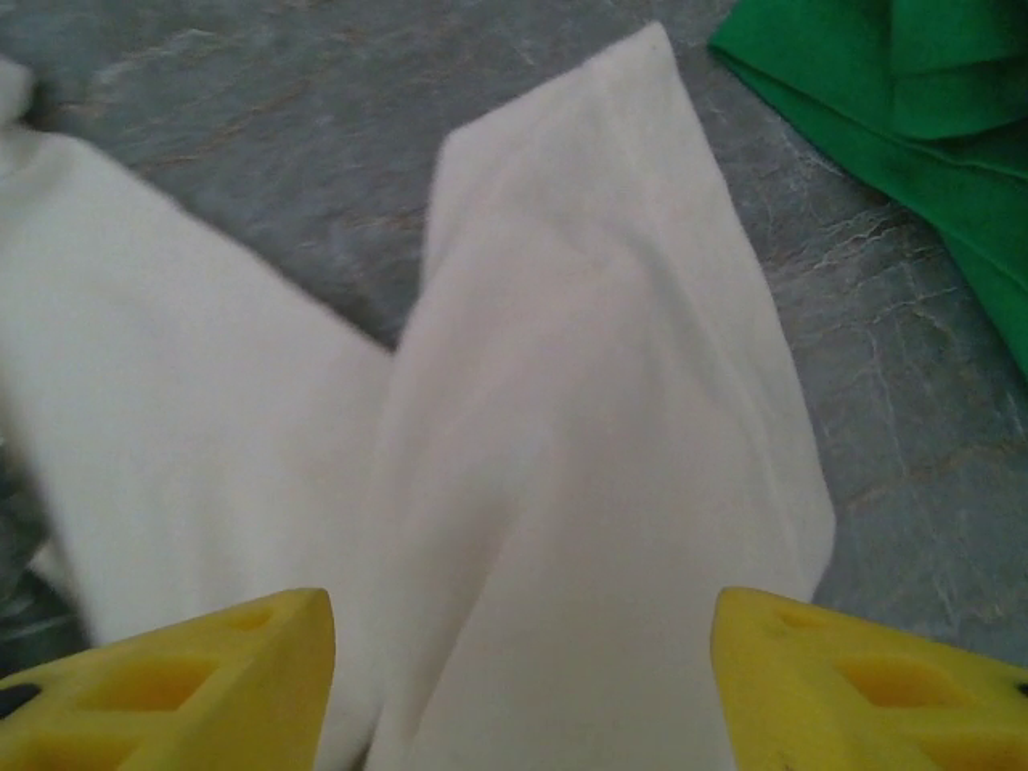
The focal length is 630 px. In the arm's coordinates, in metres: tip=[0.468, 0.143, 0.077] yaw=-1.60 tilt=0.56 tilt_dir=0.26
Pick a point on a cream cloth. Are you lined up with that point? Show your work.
Cream cloth: at (522, 501)
Where the gripper would land: (562, 553)
Offset right in the image ≈ -0.009 m
Offset up in the image ≈ 0.012 m
Image right, in the arm's axes = (cos(yaw), sin(yaw)) = (cos(-1.60), sin(-1.60)) = (-0.029, -1.000)
Image up, in the arm's axes = (-sin(yaw), cos(yaw)) = (1.000, -0.029)
Move = offset right × image right + offset up × image up = -0.009 × (-0.029, -1.000) + 0.012 × (1.000, -0.029) = (0.012, 0.009) m
Target = tip + move = (0.468, 0.143) + (0.012, 0.009) = (0.480, 0.152) m
Distance to move = √(0.012² + 0.009²) = 0.015 m
Lined up (within 0.02 m)? 0.015 < 0.02, so yes
